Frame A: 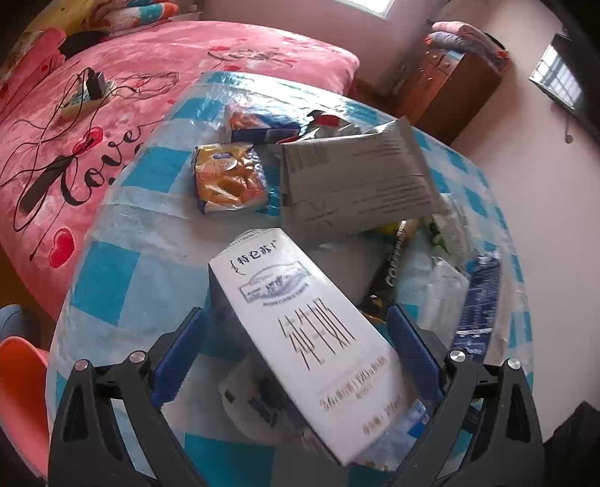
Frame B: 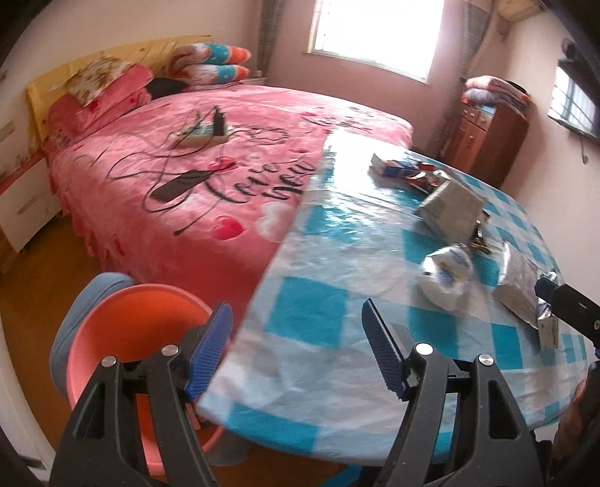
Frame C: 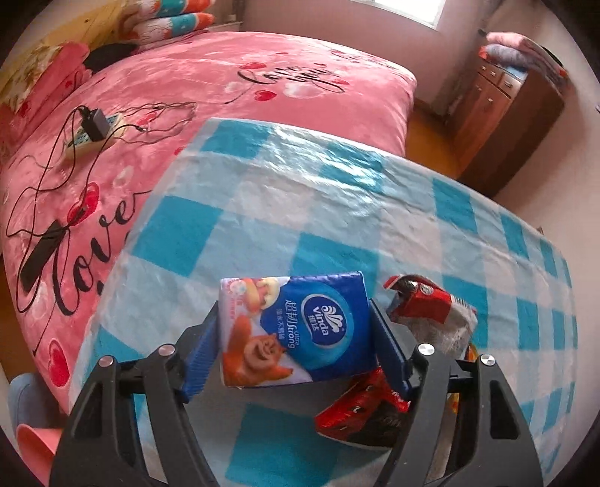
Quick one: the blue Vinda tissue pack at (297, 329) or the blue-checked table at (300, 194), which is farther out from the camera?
the blue-checked table
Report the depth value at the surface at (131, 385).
2.1 inches
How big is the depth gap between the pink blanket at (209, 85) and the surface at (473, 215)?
10.4 inches
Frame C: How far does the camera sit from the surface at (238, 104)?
15.9 inches
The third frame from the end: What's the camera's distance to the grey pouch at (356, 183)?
6.4 inches
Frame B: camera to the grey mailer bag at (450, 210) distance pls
9.9 inches
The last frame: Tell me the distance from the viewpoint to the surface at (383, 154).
8.4 inches
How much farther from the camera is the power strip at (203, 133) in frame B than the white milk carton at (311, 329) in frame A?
20.8 inches
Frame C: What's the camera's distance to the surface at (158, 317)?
4.5 inches
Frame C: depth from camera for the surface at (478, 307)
5.5 inches
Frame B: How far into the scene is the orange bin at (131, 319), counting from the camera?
9.5 inches
